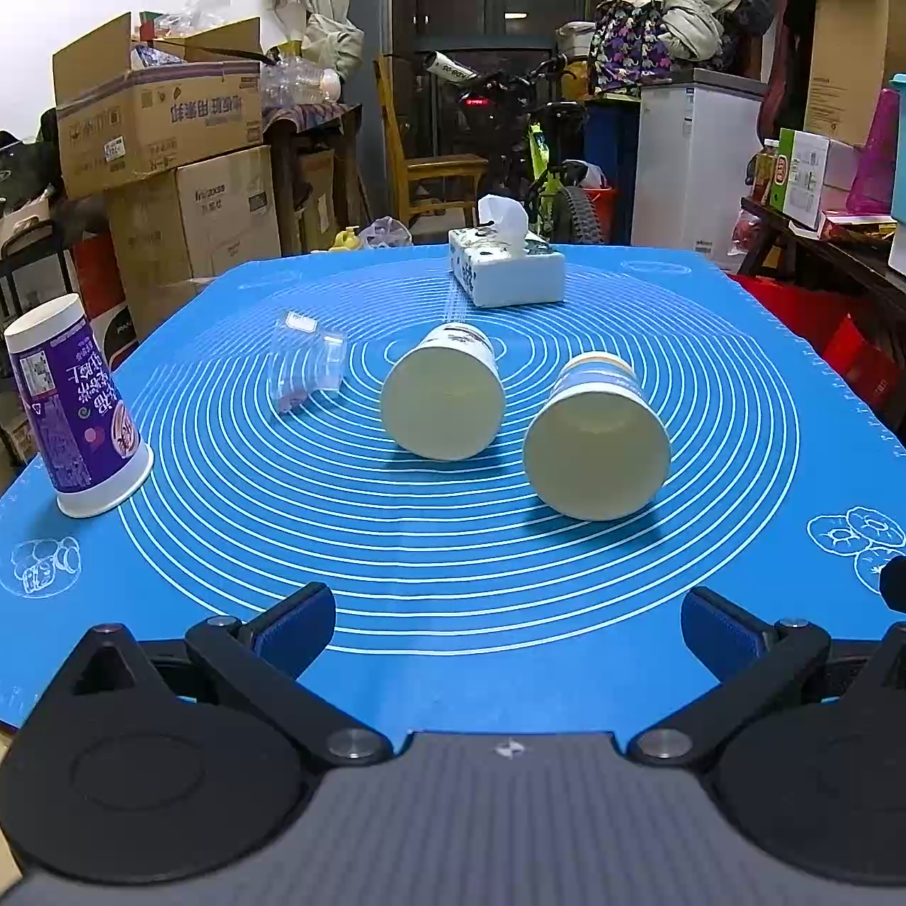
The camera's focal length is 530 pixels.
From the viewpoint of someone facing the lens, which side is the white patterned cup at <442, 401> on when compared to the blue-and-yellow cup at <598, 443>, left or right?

Right.

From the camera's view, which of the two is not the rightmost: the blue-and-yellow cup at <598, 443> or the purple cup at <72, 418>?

The purple cup.

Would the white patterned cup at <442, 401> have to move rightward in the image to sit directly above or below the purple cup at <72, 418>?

No.

